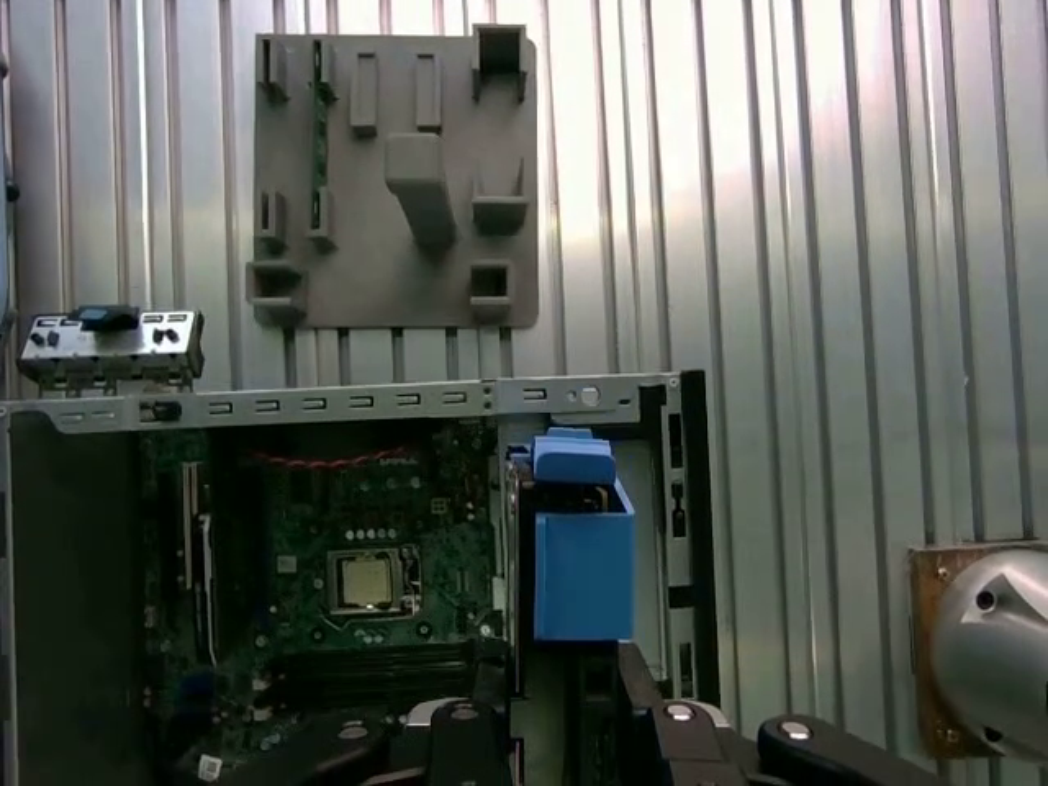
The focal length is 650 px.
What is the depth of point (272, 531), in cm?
45.3
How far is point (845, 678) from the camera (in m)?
0.487
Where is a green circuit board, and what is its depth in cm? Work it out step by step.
Location: (300, 560)
Endpoints: (147, 603), (492, 588)
Size in pixels = sqrt((492 - 147)**2 + (603 - 588)**2) = 345 px
Actual size ~ 24.1 cm
Depth = focal length * actual size / size in pixels = 650 * 24.1 / 345 = 45.4 cm
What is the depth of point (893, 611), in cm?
48.9
